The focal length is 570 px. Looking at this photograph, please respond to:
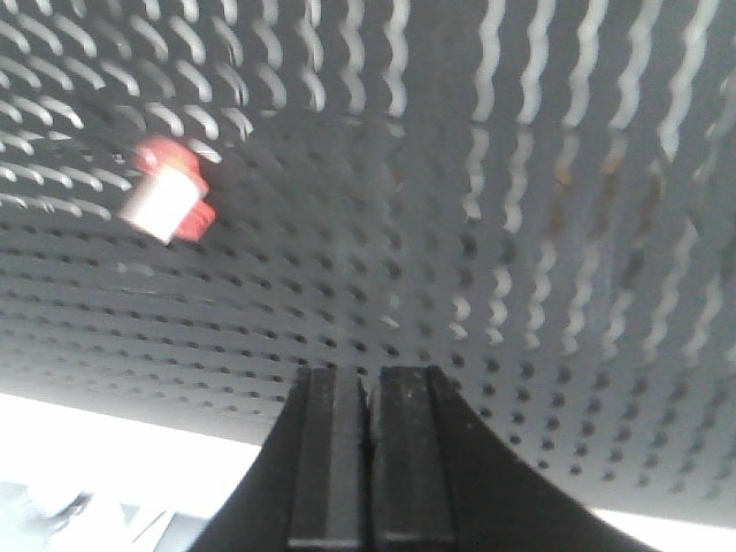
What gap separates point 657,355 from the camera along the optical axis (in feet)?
0.781

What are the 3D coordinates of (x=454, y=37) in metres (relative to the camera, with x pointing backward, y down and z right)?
(-0.190, -0.073, 0.029)

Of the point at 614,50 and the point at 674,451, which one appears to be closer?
the point at 614,50

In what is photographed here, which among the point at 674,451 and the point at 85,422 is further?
the point at 85,422

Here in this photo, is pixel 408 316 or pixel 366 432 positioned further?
pixel 408 316

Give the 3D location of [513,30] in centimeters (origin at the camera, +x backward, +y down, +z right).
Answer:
(-18.5, -7.4, 4.8)

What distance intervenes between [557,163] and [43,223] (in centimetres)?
22.6

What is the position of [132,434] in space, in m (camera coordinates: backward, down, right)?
(-0.335, 0.103, -0.136)

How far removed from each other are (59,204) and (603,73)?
0.748ft

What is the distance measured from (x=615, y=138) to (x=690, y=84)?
0.027 m

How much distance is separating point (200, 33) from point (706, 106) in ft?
0.570

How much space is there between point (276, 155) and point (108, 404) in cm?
19.5

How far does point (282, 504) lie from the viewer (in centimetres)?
7.4

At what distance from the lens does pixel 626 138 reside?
195 mm

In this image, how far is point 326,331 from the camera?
0.266 metres

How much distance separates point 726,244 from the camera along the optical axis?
0.208m

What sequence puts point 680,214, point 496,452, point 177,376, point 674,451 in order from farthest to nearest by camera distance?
1. point 177,376
2. point 674,451
3. point 680,214
4. point 496,452

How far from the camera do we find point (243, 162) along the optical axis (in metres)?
0.228

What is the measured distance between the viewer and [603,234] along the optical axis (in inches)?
8.45

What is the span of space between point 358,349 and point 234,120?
117 mm

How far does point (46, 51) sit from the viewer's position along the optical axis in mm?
221

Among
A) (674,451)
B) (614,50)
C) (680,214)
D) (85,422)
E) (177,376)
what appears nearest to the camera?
(614,50)

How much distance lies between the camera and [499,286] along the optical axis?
23.5cm
